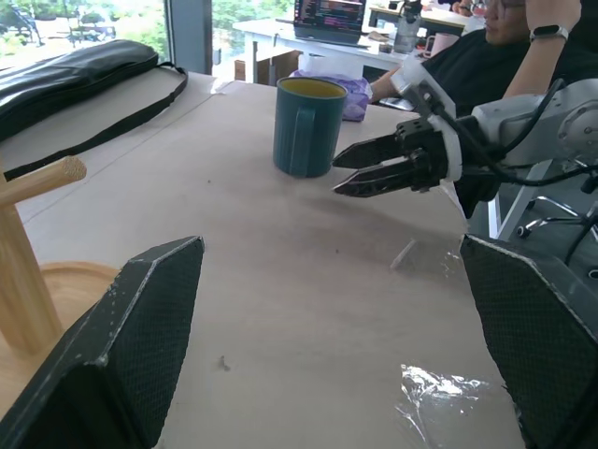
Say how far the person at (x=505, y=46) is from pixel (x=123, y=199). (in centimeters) Somewhere around 91 centimeters.
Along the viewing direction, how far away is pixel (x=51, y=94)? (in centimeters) It's roughly 45 centimeters from the lens.
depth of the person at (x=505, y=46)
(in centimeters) Maybe 86 centimeters.
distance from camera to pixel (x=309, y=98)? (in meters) I'd say 0.37 meters.
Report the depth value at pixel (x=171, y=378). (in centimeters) Somewhere near 8 centimeters.
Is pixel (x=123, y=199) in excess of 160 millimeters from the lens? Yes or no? Yes
